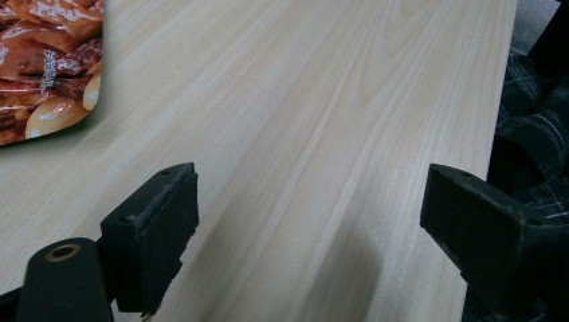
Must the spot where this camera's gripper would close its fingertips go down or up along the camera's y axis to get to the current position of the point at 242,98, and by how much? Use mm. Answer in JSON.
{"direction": "up", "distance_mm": 39}

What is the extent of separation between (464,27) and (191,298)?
22.7 cm

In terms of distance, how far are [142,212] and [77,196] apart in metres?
0.077

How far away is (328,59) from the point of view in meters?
0.166

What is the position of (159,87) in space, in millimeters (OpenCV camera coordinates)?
(-63, -37, 145)

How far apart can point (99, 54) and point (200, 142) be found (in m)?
0.064

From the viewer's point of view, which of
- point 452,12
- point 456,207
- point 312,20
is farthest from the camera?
point 452,12

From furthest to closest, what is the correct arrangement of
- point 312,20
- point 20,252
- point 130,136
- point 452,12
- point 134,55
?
point 452,12, point 312,20, point 134,55, point 130,136, point 20,252

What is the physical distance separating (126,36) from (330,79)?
0.372ft

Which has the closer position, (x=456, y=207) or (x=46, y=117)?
(x=456, y=207)

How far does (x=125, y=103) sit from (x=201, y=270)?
0.087 m

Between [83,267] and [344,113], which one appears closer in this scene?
[83,267]

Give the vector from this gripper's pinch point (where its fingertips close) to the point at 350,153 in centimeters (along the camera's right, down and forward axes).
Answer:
(2.2, -1.1, 2.6)

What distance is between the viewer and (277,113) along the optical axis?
0.145m

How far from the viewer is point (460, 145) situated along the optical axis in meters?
0.149

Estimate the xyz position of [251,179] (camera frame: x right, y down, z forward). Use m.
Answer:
(-0.015, 0.008, 0.128)

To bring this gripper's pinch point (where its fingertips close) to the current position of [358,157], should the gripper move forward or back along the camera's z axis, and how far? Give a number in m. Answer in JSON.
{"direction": "forward", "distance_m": 0.025}

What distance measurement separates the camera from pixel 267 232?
11.8cm

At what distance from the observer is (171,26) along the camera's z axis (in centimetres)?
16.5

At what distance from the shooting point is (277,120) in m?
0.144

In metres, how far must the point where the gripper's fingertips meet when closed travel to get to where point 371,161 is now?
0.041

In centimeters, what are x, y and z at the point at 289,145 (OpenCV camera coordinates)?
(0.2, -0.7, 13.8)

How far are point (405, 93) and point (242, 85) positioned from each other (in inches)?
3.53

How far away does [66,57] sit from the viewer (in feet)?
0.450

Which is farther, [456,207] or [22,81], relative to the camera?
[22,81]

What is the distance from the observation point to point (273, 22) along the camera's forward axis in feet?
0.575

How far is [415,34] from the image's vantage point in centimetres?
18.5
